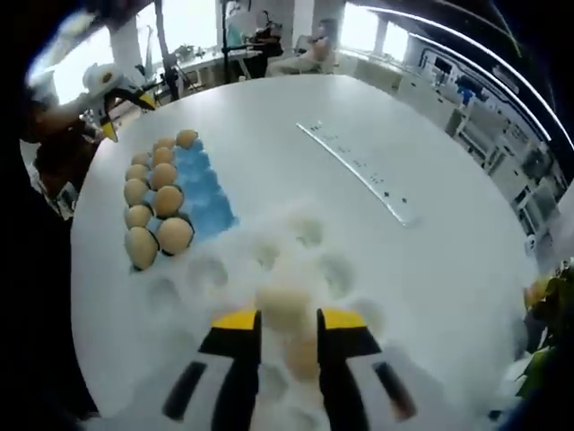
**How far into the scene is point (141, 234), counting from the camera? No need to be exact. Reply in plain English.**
Close to 15 cm.

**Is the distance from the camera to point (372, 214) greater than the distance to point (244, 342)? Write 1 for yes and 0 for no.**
1

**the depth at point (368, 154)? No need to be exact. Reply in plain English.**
Somewhere near 31 cm.

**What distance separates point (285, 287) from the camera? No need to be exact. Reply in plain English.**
15 cm, roughly.

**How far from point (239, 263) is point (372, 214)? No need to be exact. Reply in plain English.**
~18 cm

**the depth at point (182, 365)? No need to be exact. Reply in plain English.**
Point (182, 365) sits about 11 cm away.

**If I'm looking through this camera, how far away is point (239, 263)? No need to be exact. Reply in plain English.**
Somewhere near 16 cm.

